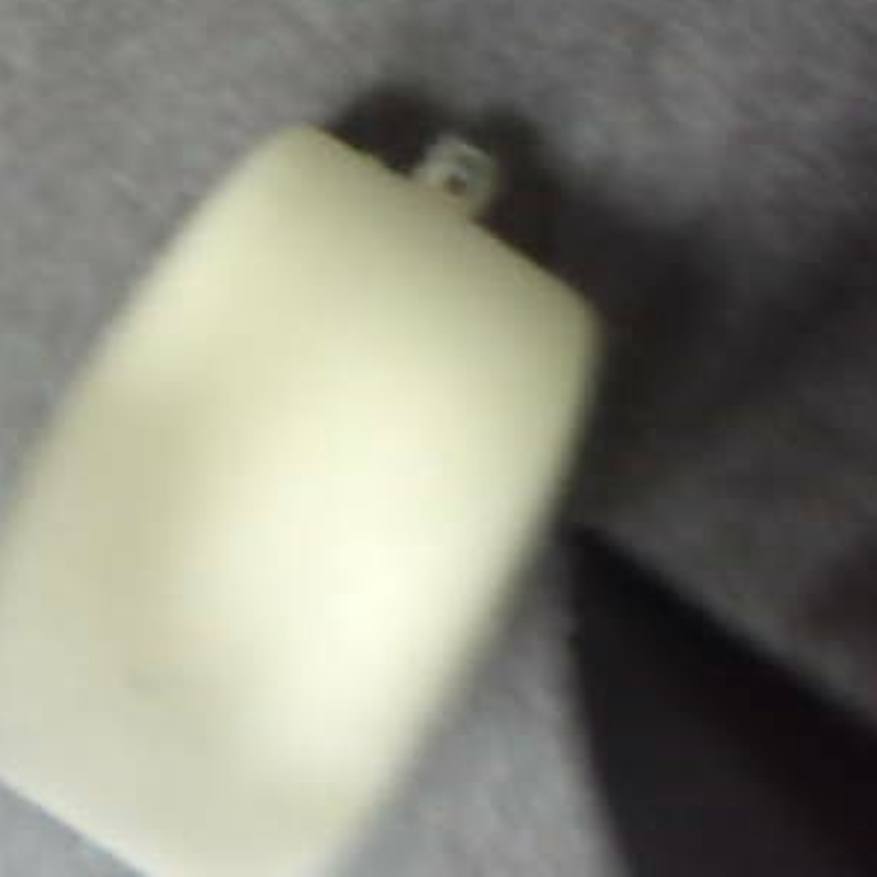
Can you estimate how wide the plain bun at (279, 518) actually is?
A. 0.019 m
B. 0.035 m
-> B. 0.035 m
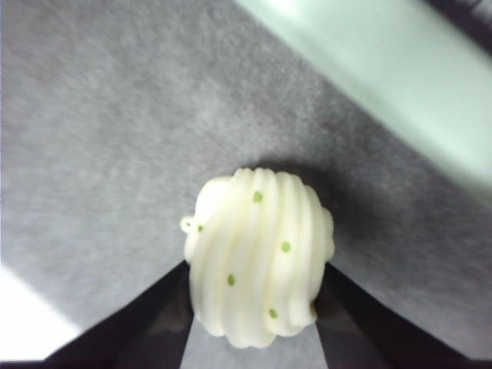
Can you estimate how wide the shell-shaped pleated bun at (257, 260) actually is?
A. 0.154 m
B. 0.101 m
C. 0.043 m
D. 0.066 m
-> C. 0.043 m
